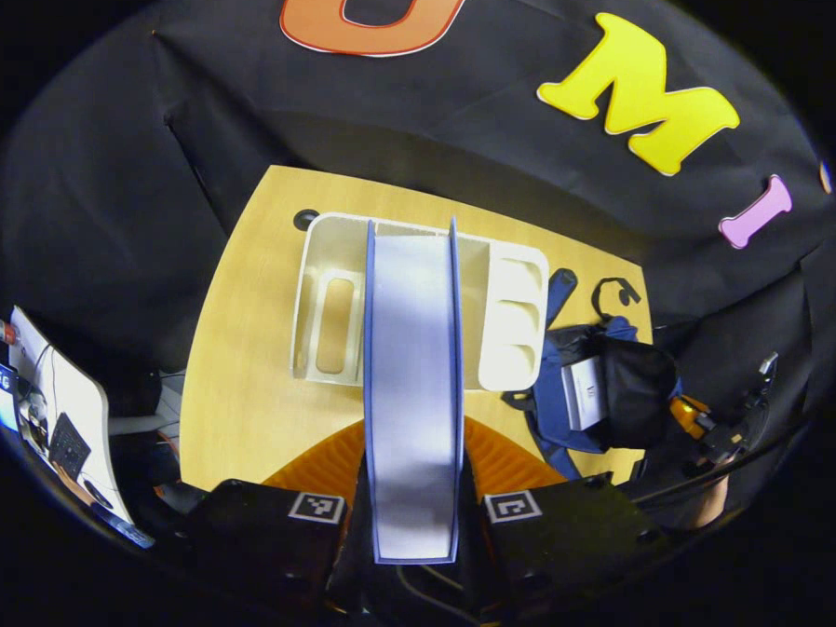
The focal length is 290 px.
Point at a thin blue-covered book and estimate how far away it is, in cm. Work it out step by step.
Location: (414, 375)
Edge pixels: (363, 393), (463, 393)
Size in the image = 463 - 363 = 100 px
Real size ≈ 3.9 cm
Depth = focal length * real size / size in the image = 290 * 3.9 / 100 = 11.3 cm
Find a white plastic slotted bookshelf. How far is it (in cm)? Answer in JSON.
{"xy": [514, 315], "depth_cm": 38.6}
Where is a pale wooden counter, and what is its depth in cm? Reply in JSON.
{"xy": [244, 394], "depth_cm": 38.4}
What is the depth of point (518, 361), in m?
0.380
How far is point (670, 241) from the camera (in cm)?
56.6
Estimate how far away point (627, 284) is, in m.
0.682
